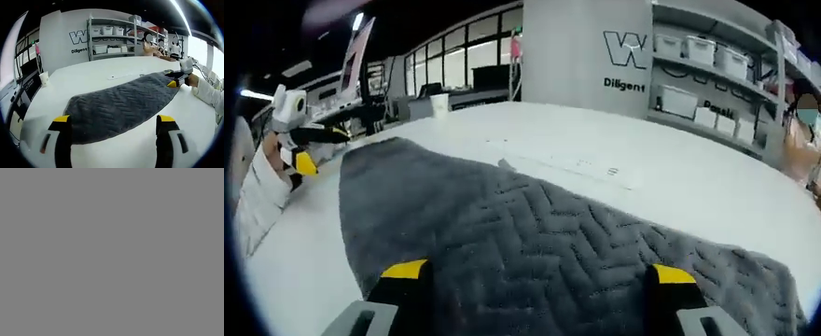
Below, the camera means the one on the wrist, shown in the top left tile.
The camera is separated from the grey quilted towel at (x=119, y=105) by 195 millimeters.
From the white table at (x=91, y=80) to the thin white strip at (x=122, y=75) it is 177 millimeters.
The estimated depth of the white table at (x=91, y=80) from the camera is 368 millimeters.
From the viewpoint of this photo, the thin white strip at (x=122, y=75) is 416 millimeters away.
